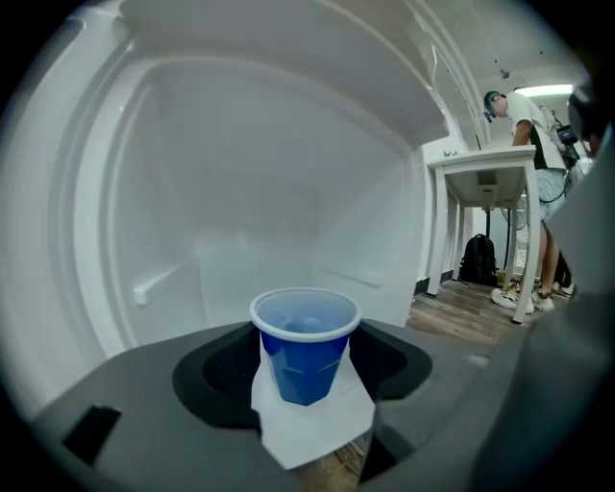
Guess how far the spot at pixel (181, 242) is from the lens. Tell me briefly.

Depth: 17.0 centimeters.

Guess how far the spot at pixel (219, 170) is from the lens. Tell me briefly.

Depth: 17.8 centimeters.

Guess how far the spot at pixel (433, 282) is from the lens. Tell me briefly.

Depth: 64.7 centimeters.

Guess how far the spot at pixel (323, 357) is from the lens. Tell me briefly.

Depth: 6.6 centimeters.

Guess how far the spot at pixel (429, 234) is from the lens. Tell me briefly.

Depth: 66.6 centimeters.

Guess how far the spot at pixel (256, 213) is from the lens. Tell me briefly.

Depth: 21.3 centimeters.

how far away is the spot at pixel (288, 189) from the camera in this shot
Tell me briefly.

Depth: 22.8 centimeters.

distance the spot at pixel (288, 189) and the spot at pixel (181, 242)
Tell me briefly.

It comes to 18.4 centimeters.

